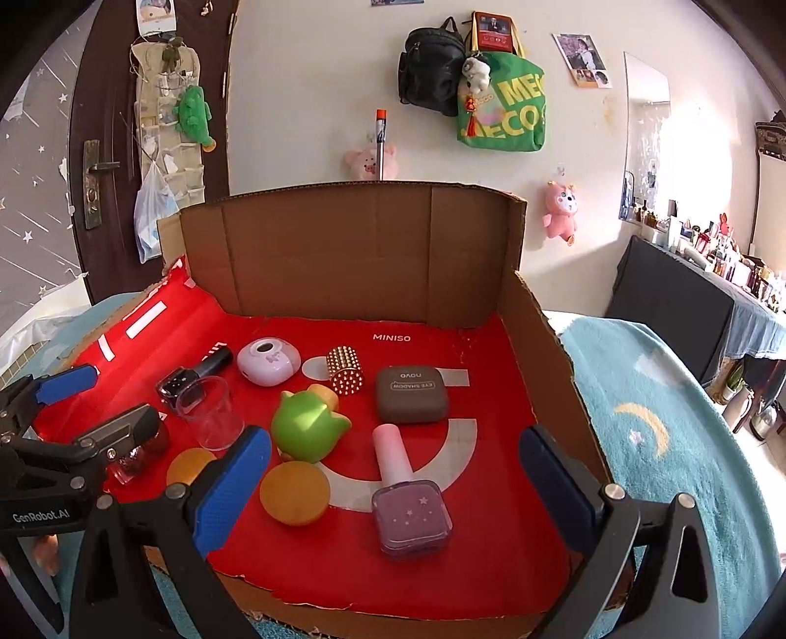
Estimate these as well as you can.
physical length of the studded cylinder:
37 millimeters
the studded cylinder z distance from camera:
214 millimeters
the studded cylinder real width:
24 millimeters
